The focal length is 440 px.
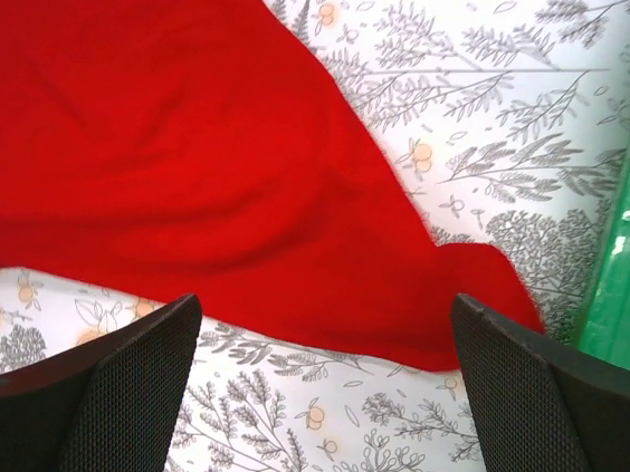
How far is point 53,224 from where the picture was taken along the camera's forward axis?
1.012 ft

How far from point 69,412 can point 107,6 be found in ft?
1.069

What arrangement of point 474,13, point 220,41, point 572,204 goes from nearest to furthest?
point 572,204 < point 474,13 < point 220,41

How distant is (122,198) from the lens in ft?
0.970

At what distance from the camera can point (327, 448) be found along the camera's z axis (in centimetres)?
25.5

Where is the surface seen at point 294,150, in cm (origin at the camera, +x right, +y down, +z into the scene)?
(-1.2, -5.1, 26.6)

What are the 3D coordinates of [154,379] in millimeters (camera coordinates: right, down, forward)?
(-40, 36, 110)

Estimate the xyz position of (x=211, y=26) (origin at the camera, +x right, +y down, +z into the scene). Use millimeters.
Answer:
(-67, -137, 290)

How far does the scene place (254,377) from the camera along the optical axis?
0.271 m

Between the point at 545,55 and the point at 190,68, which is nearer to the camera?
the point at 545,55

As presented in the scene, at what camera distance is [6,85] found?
13.31 inches

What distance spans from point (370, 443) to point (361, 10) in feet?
0.844

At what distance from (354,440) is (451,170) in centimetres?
16.5

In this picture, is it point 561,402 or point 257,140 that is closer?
point 561,402

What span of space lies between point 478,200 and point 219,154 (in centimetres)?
16.0

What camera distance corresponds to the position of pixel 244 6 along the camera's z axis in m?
0.284

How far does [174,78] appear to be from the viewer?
0.295 m

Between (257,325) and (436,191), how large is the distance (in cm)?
13.4

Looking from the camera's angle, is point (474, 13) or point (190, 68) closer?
point (474, 13)

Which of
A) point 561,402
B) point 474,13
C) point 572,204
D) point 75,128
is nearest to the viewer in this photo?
point 561,402

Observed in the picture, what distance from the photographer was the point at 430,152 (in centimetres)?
24.9

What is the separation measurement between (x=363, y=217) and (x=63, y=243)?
0.701ft

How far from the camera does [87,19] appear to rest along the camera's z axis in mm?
320
